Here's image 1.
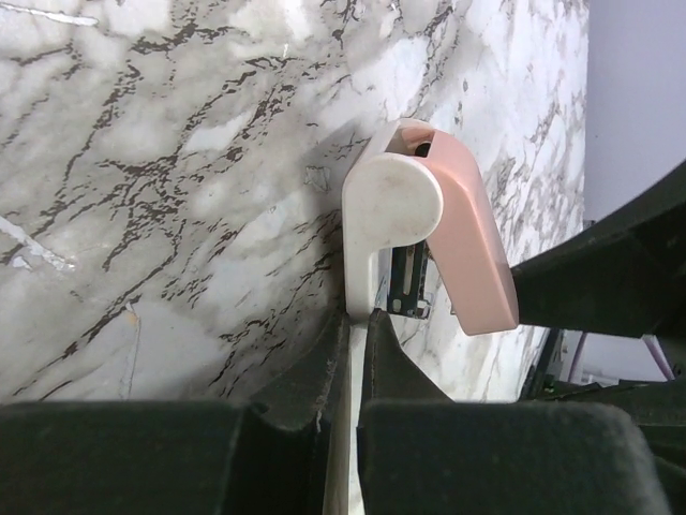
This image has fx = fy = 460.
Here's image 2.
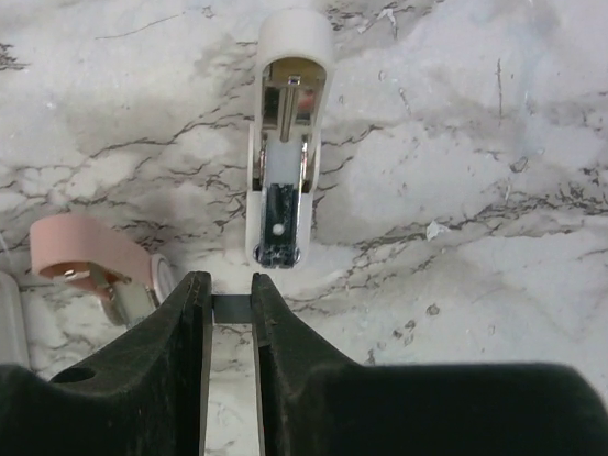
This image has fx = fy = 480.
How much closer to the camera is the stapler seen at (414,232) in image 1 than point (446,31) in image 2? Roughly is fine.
8 cm

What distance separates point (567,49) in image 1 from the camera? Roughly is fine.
about 40 cm

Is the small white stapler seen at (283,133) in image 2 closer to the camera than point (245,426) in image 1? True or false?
false

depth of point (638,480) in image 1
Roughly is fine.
about 3 cm

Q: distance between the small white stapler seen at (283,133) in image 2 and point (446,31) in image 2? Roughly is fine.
about 8 cm

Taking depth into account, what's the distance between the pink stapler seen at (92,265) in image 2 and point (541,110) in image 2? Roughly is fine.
about 19 cm

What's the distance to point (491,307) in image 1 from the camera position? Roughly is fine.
about 13 cm

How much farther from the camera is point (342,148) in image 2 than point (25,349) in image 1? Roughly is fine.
12 cm

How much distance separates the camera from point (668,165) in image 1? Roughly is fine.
about 53 cm

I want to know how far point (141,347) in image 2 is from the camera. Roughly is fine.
about 8 cm

